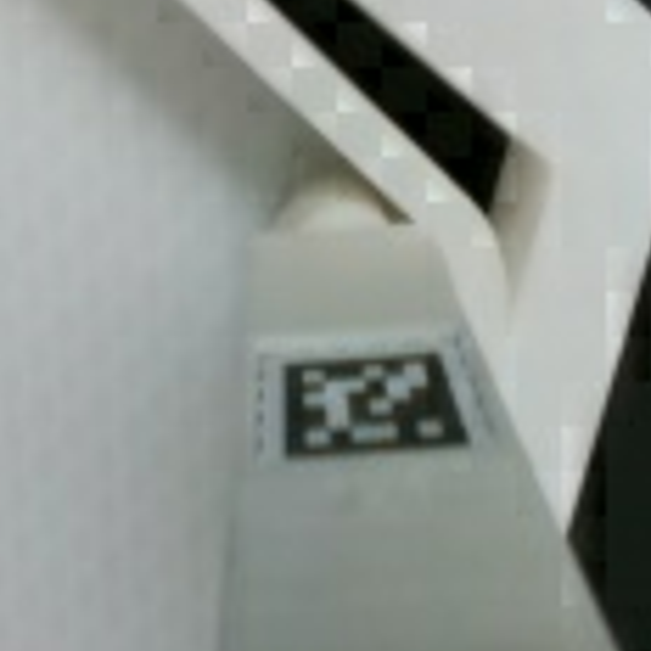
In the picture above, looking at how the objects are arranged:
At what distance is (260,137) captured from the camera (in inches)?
7.00

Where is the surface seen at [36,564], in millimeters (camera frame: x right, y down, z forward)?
(-60, 28, 185)

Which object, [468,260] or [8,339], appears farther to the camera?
[8,339]

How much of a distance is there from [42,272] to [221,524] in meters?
0.046

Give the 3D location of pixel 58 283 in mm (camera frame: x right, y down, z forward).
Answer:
(-53, -5, 179)

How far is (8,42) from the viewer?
173 millimetres

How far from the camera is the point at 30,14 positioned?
0.172 m

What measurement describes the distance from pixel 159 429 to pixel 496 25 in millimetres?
82

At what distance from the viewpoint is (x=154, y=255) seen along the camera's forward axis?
179 millimetres

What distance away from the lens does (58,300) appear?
7.05 inches

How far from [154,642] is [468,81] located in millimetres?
93

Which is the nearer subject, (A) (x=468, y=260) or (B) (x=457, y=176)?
(A) (x=468, y=260)

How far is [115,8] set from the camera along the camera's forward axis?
0.173 m

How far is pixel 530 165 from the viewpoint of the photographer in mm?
160

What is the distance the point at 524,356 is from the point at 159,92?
7.6 cm

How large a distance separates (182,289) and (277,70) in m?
0.039

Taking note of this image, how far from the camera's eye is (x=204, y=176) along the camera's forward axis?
0.584 feet

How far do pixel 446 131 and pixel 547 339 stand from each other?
1.36 inches

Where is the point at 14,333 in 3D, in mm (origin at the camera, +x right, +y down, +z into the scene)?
(-62, 1, 179)

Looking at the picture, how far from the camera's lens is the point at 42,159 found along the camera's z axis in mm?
176
